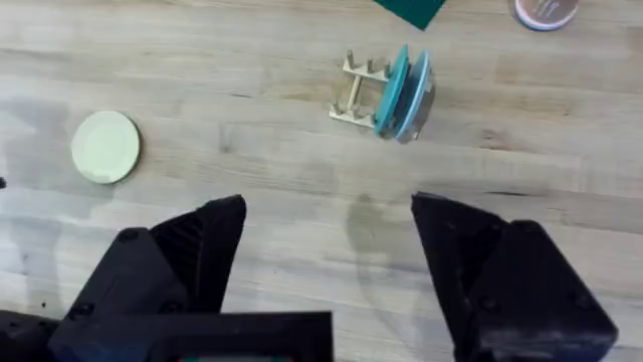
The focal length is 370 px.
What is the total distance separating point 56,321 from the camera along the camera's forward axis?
57.2 cm

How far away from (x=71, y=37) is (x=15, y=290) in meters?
0.421

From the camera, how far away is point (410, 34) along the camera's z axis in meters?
0.530

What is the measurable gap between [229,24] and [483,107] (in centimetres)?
39.8

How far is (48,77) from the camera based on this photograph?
24.04 inches

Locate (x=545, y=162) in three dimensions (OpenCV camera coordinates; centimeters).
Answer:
(29.3, -1.8, 49.1)

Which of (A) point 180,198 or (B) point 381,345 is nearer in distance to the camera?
(B) point 381,345

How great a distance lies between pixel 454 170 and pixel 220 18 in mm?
422

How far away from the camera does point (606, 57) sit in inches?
19.27

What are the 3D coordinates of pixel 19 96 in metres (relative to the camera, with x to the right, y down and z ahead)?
(-0.513, -0.134, 0.616)

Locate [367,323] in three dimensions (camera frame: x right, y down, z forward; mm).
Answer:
(57, 204, 508)

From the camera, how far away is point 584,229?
18.84 inches

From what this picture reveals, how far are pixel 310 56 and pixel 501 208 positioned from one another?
34.5 cm

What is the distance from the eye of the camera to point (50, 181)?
1.952 feet

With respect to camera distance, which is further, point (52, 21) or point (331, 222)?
point (52, 21)

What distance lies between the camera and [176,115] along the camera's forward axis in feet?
1.879

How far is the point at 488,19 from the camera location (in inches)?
20.28

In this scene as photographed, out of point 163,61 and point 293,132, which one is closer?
point 293,132

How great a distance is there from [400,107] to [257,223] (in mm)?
264

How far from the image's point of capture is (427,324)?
1.631ft

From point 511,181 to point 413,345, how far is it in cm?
25.9
